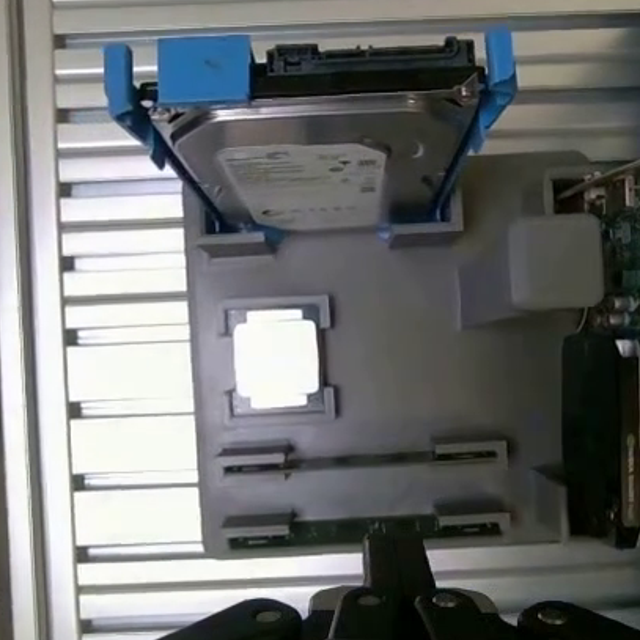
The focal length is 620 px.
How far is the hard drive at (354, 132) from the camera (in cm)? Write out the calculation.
Physical size ≈ 11.1 cm
Edge pixels: (135, 136), (485, 130)
Size in pixels = sqrt((485 - 135)^2 + (136 - 130)^2) = 350 px
Distance from the camera = focal length * physical size / size in pixels = 620 * 11.1 / 350 = 19.7 cm
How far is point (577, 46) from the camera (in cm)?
33.4
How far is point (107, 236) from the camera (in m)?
0.337
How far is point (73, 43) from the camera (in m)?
0.339
